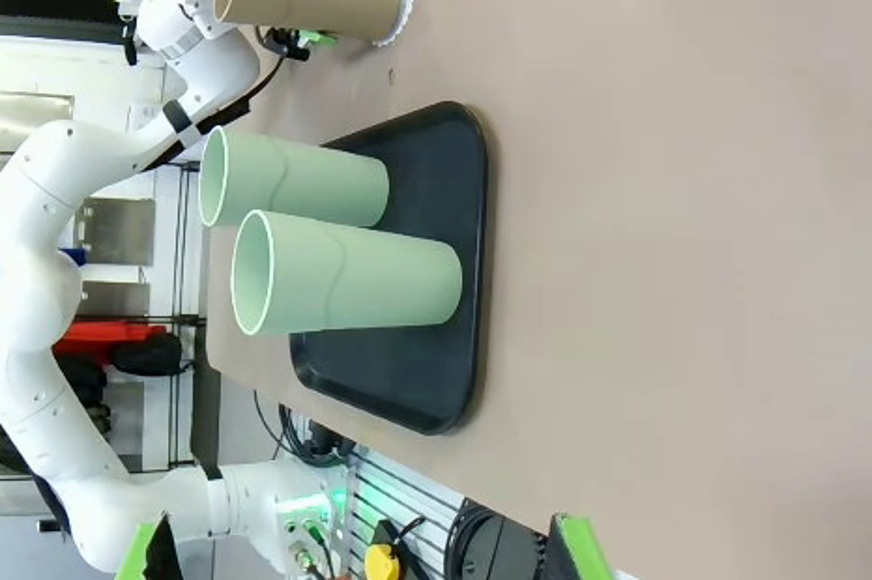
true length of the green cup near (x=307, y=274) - 172 mm.
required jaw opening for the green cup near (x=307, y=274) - 72 mm.
